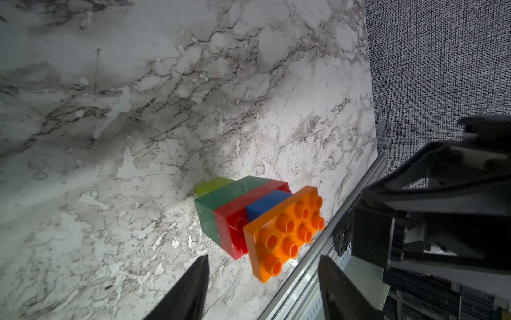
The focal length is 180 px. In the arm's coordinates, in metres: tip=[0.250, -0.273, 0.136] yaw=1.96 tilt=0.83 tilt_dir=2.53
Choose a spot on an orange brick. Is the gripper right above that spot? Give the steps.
Orange brick: pixel (285, 235)
Spot straight below the gripper: (251, 257)
Offset right in the picture ≈ 0.021 m
Offset up in the picture ≈ 0.007 m
Picture right, in the arm's axes = (cos(yaw), sin(yaw)) = (cos(1.96), sin(1.96)) = (-0.379, 0.925)
Picture up, in the arm's axes = (-sin(yaw), cos(yaw)) = (-0.925, -0.379)
Move = offset right × picture right + offset up × picture up = 0.021 × (-0.379, 0.925) + 0.007 × (-0.925, -0.379) = (-0.014, 0.017) m
Goal = tip + move = (0.250, -0.273) + (-0.014, 0.017) = (0.236, -0.256) m
Distance to move = √((-0.014)² + 0.017²) = 0.022 m
Lined up (within 0.02 m)? 0.022 ≥ 0.02, so no
